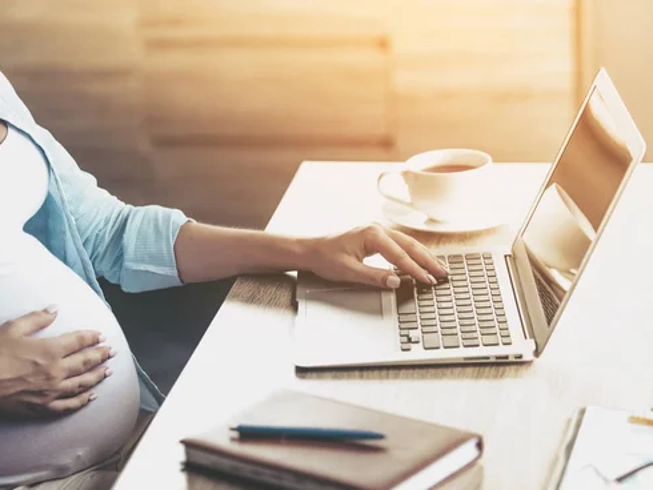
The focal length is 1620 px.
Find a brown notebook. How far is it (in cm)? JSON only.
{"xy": [336, 462], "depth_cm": 126.6}
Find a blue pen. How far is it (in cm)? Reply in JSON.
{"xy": [305, 433], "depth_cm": 129.9}
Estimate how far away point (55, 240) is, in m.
1.83
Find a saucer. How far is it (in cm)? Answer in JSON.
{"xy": [431, 224], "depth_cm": 181.2}
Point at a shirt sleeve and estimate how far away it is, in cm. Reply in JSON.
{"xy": [119, 229], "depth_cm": 186.9}
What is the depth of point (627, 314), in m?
1.55
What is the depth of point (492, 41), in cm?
224.4
